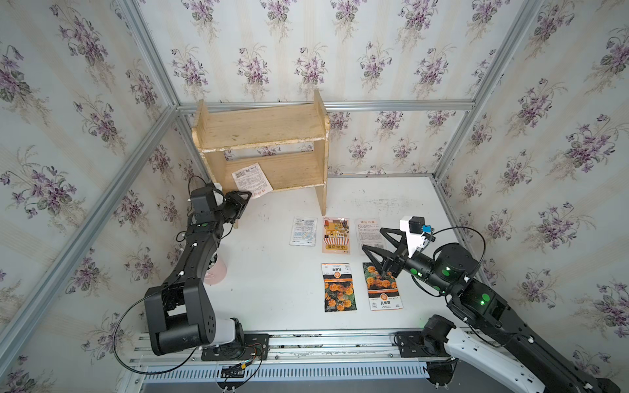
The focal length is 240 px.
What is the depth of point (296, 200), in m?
1.14
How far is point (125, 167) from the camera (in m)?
0.70
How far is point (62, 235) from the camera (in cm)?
55.0
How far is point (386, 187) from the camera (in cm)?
121.5
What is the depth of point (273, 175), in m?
0.94
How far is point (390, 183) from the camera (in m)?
1.23
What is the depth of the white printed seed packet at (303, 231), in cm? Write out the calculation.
True size ≈ 13.5 cm
Edges: (303, 216), (303, 246)
Size in pixels = 246 - 216 = 30 px
Distance = focal length × true size / size in pixels = 240 × 13.5 / 30 = 108.0 cm
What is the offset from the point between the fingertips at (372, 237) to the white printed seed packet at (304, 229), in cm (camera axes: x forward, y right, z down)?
39.1, -19.8, 2.8
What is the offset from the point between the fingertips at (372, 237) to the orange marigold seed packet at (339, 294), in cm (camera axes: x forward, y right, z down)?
21.6, -6.6, 23.7
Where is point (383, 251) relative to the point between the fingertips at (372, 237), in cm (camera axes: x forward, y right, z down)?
-7.7, 0.6, 1.8
